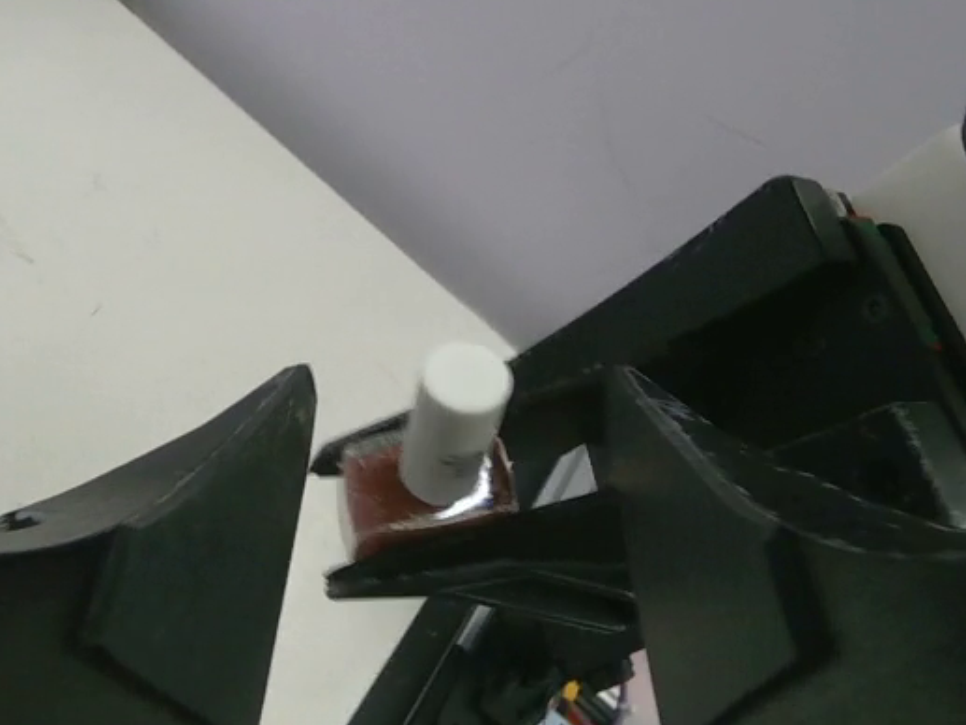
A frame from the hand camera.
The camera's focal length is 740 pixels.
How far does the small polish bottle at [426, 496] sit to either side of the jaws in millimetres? left: 7 mm
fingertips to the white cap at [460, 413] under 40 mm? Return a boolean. true
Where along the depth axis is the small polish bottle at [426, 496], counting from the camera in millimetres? roughly 148 mm
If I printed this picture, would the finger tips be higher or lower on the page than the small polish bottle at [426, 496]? higher
